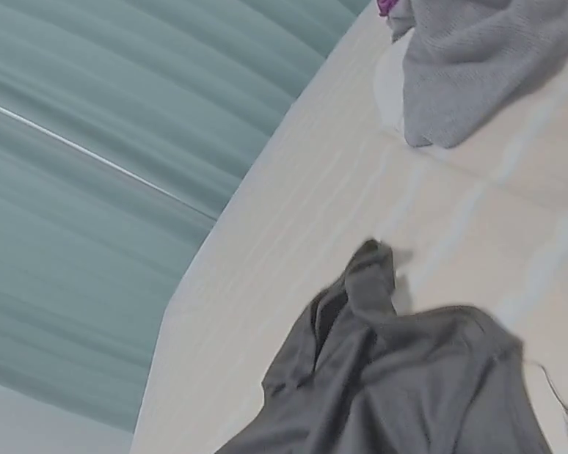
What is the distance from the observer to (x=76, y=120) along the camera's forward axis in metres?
1.452

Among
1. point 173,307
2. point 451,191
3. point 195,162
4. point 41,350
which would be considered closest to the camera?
point 451,191

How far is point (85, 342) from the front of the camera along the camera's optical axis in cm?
191.3

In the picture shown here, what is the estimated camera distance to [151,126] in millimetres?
1493

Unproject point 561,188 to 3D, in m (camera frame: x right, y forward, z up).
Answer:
(0.145, 0.175, 0.028)

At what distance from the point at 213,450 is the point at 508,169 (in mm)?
398

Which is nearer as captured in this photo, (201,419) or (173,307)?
(201,419)

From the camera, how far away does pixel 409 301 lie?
9.20 inches

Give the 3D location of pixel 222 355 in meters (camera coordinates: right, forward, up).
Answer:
(-0.091, 0.521, -0.180)

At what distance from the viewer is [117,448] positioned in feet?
6.800

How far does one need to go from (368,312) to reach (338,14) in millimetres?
1418

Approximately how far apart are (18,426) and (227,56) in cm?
229.8

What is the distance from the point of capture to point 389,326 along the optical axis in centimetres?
21.3

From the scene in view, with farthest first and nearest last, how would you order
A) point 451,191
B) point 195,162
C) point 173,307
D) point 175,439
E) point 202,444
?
1. point 195,162
2. point 173,307
3. point 175,439
4. point 202,444
5. point 451,191

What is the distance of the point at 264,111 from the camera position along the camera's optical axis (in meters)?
1.498

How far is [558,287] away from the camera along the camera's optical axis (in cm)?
14.7

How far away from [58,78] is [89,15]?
26.0 cm

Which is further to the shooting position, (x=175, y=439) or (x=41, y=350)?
(x=41, y=350)

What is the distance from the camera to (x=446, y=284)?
8.42 inches

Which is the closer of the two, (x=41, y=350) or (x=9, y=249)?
(x=9, y=249)

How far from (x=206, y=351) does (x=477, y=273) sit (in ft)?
1.662

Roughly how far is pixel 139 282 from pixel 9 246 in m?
0.671

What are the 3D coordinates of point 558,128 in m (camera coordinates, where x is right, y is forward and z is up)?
(0.160, 0.199, 0.068)
